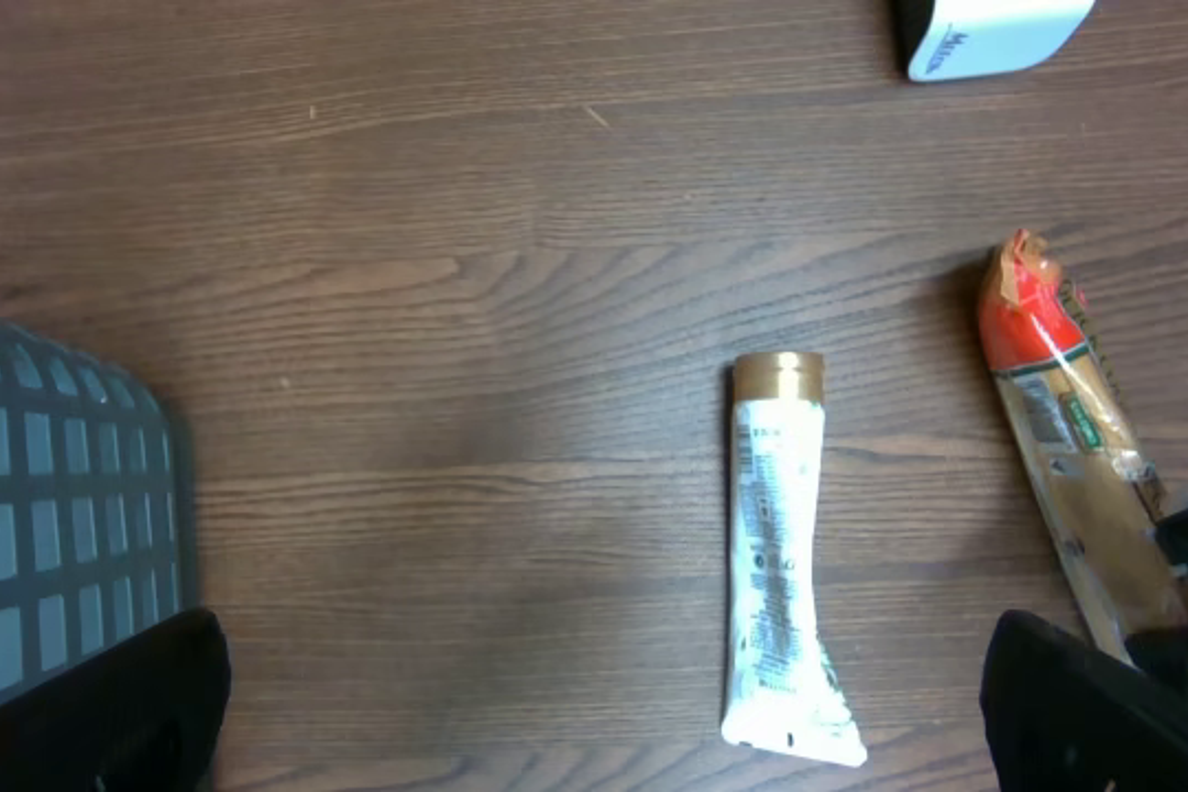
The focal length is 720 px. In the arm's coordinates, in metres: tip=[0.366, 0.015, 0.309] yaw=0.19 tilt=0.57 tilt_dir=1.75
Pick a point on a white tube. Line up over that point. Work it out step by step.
White tube: pixel (784, 702)
Spot straight below the gripper: (588, 519)
Gap right in the image ~ 0.101 m
Gap up in the image ~ -0.089 m
Image right, in the arm's axes = (cos(yaw), sin(yaw)) = (cos(0.19), sin(0.19)) = (0.982, 0.189)
Image up, in the arm's axes = (-sin(yaw), cos(yaw)) = (-0.189, 0.982)
Move = gap right * image right + gap up * image up = 0.101 * (0.982, 0.189) + (-0.089) * (-0.189, 0.982) = (0.116, -0.068) m
Target = tip + move = (0.366, 0.015) + (0.116, -0.068) = (0.482, -0.053) m
Length of the move = sqrt(0.116**2 + (-0.068)**2) = 0.134 m
Lined up before the move (within 0.02 m)? 0.134 >= 0.02, so no
